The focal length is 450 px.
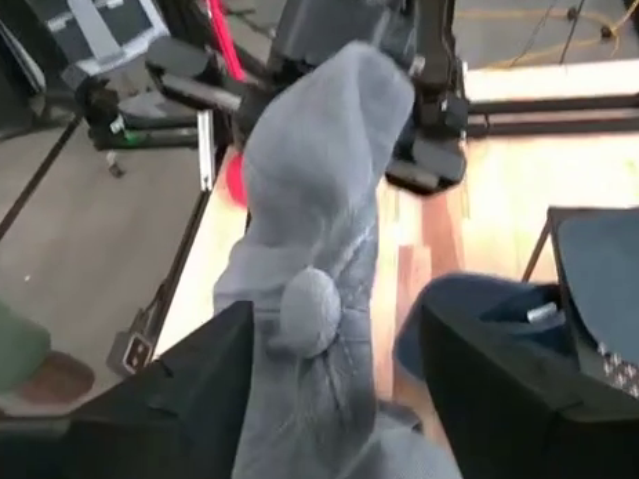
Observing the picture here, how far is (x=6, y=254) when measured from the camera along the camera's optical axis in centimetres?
206.4

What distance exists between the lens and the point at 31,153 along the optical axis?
8.394 feet

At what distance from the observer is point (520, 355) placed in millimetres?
76

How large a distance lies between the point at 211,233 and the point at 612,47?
2453 mm

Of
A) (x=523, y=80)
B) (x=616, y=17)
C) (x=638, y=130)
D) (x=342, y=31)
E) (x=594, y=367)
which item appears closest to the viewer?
(x=342, y=31)

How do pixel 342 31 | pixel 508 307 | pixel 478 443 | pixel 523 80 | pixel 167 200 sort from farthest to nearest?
pixel 167 200, pixel 523 80, pixel 508 307, pixel 342 31, pixel 478 443

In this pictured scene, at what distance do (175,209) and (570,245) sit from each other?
1.889 m

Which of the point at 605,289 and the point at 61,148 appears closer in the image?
the point at 605,289

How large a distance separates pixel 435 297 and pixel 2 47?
2985 mm

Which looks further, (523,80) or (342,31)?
(523,80)

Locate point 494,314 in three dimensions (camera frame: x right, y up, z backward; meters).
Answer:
(0.203, -0.087, -0.525)

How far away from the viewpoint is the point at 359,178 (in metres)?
0.128

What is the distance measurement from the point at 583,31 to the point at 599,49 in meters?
0.182

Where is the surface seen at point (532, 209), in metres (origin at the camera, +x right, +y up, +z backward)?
(0.305, 0.044, -0.653)

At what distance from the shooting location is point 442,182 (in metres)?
0.263

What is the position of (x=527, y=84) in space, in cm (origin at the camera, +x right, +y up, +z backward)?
(37.5, 27.9, -81.6)

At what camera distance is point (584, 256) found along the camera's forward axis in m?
0.383

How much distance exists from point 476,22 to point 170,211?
2.035 metres

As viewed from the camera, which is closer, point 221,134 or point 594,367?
point 594,367

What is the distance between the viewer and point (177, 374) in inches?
2.61

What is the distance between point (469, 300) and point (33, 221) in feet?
7.601

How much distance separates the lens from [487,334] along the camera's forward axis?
0.086 m

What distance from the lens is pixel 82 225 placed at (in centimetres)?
209.9
